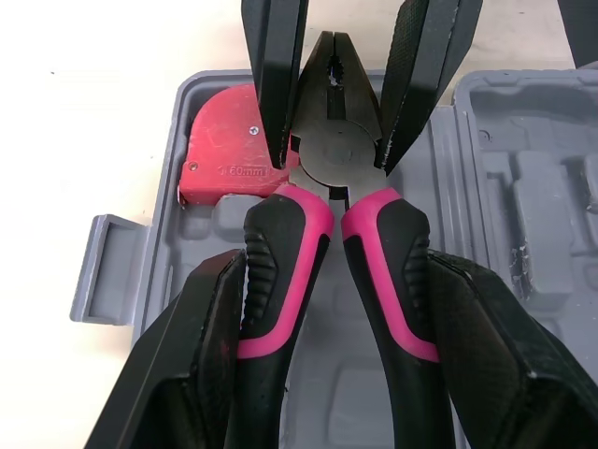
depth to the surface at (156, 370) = 5.7 centimetres
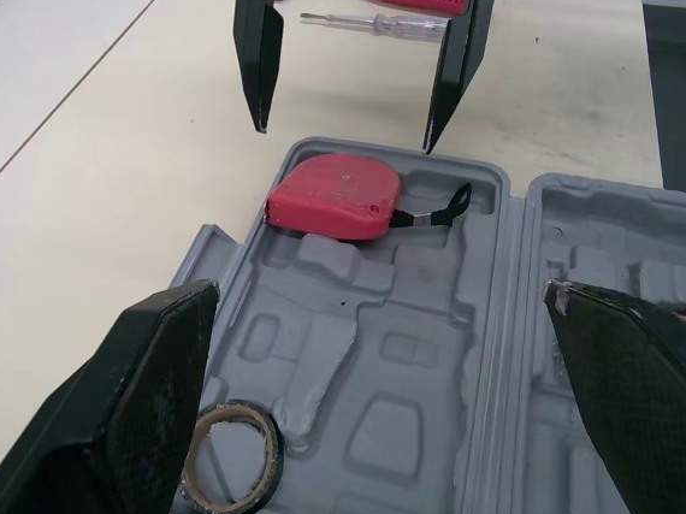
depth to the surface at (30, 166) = 30.2 centimetres
